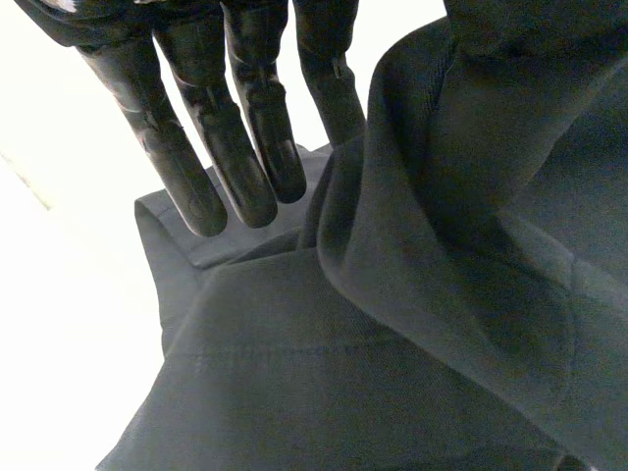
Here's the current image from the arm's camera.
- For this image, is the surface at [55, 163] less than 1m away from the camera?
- Yes.
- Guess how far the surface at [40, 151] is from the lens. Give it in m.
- 0.630m from the camera.
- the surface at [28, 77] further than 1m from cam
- No.
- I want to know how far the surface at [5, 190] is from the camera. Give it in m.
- It's roughly 0.596m from the lens.
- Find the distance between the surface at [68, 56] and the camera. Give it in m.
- Roughly 0.573m from the viewpoint.
